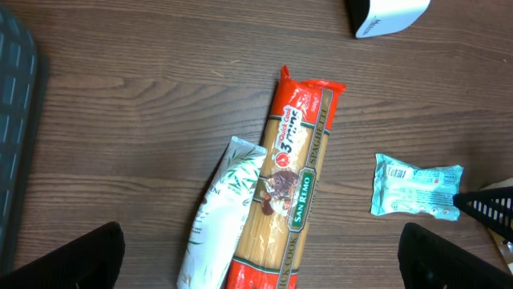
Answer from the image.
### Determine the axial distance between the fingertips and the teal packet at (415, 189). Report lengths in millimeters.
218 mm

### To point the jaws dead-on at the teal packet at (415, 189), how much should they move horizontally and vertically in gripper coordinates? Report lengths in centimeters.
Right: 21 cm; down: 14 cm

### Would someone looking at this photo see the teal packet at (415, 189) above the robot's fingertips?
Yes

